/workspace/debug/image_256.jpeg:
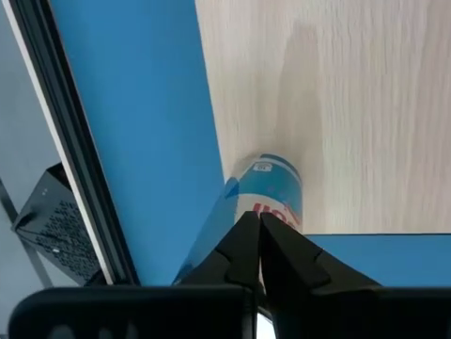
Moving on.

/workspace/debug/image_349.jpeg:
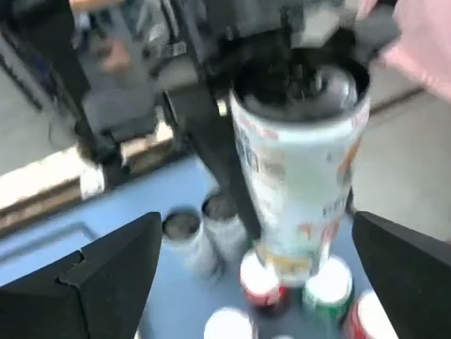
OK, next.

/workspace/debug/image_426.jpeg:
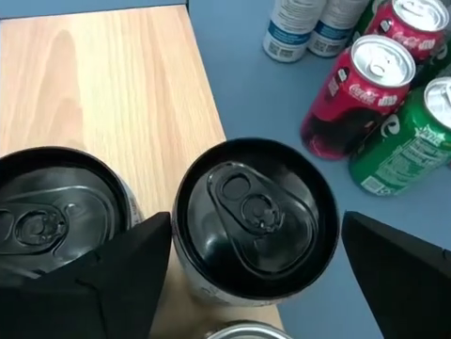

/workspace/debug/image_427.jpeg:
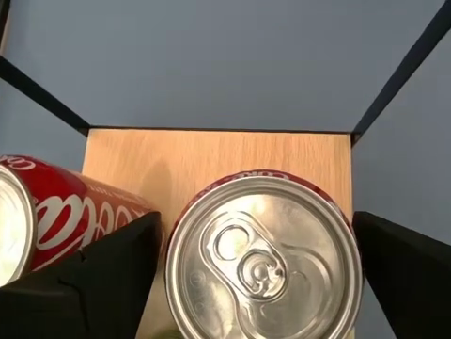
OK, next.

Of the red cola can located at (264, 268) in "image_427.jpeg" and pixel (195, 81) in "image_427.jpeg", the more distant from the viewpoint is pixel (195, 81) in "image_427.jpeg".
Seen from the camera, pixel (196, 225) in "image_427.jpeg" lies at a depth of 3.6 inches.
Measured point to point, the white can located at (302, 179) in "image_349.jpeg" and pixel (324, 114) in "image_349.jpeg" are 1.2 inches apart.
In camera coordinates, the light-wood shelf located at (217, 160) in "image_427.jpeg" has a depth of 8.7 inches.
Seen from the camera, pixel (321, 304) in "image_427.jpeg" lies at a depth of 3.2 inches.
